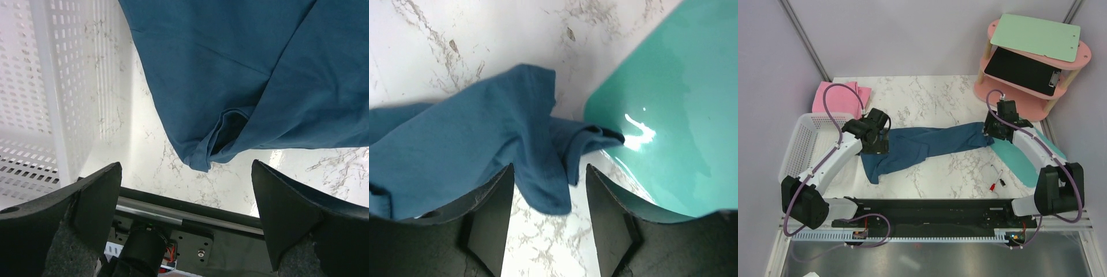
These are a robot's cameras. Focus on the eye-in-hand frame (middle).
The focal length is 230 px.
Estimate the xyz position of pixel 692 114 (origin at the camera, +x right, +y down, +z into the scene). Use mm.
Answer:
(128, -22, 203)

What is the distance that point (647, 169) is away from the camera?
0.225 m

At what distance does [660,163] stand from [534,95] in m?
0.141

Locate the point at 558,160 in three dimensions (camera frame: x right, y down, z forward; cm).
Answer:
(0.5, 1.8, 18.4)

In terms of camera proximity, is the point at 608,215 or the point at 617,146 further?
the point at 617,146

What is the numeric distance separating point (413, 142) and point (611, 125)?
0.647 feet

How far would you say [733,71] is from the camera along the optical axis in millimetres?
189

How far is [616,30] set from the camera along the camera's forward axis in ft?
0.664

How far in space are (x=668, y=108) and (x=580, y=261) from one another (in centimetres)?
20.1

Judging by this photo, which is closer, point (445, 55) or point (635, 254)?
point (635, 254)

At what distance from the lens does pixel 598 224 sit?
4.23 inches

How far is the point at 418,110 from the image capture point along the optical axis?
0.851 ft

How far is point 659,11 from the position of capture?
7.52 inches

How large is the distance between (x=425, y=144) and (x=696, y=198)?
0.273m

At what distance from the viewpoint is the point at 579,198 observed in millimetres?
250

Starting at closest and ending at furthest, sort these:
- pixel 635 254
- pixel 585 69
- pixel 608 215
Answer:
pixel 635 254, pixel 608 215, pixel 585 69

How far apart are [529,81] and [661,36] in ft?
0.404

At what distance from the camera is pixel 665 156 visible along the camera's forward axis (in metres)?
0.218

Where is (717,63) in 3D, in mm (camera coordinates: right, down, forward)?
(141, -65, 190)

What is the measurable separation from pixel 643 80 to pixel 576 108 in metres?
0.067

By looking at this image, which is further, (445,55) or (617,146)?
(445,55)

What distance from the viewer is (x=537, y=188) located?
0.184 m

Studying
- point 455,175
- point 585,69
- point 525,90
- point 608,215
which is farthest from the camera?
point 455,175
